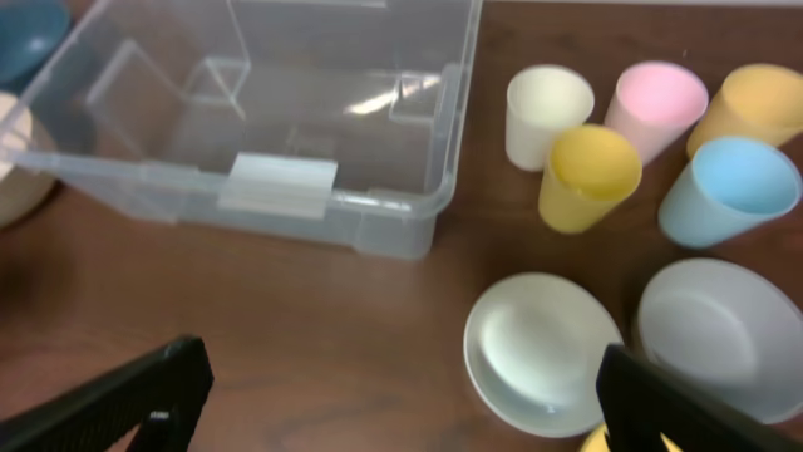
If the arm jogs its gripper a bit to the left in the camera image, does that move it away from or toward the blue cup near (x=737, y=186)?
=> away from
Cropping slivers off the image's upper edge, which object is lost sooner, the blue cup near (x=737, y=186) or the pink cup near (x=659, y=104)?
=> the pink cup
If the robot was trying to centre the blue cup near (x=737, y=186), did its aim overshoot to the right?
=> no
